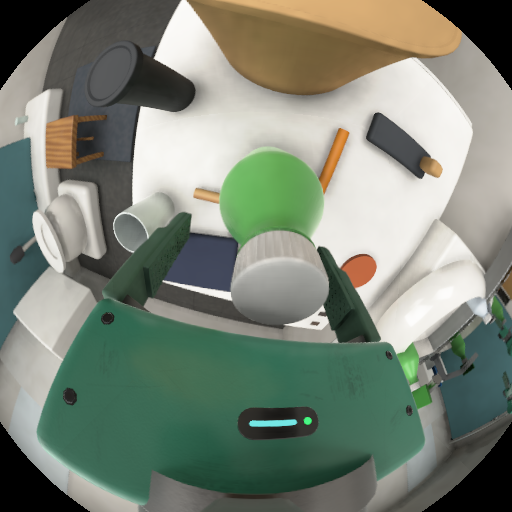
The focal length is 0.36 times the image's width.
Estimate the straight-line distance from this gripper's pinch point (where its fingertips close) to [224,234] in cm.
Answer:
16.0

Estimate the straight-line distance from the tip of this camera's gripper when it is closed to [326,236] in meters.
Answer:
0.19

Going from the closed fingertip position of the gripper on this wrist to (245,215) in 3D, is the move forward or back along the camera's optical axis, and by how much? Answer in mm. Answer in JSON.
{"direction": "back", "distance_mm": 61}

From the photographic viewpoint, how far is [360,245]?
0.29 metres

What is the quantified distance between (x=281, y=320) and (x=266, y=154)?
0.305 feet

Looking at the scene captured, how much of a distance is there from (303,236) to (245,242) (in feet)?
0.07

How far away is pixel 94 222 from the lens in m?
1.08

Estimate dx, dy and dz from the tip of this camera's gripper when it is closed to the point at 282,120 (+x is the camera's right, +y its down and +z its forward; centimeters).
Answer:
(3.5, -16.3, 4.5)

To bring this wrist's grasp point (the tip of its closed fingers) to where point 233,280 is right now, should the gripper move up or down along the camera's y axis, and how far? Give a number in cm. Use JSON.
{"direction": "down", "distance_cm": 1.9}

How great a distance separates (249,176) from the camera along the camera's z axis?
0.09m

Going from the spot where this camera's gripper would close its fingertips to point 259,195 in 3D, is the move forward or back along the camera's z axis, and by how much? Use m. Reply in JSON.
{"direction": "back", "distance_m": 0.062}

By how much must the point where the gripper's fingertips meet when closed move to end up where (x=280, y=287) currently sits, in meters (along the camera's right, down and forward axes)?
(0.008, 0.021, -0.092)

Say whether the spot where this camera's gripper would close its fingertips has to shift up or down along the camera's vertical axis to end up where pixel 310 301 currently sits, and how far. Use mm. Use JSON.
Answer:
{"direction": "down", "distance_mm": 27}

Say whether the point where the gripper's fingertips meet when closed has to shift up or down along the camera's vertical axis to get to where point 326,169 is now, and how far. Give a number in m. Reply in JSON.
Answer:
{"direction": "up", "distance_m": 0.103}

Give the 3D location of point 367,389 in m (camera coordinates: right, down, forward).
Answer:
(0.033, 0.040, 0.038)

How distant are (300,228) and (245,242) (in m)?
0.03

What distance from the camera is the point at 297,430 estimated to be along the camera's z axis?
2.7cm

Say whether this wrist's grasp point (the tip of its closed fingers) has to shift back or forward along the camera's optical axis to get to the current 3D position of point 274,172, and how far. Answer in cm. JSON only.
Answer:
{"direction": "back", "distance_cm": 5.6}

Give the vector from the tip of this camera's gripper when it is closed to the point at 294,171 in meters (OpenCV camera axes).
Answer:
(0.023, -0.035, -0.052)

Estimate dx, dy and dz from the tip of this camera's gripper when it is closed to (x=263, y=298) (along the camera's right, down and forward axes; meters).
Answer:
(0.003, 0.025, -0.089)
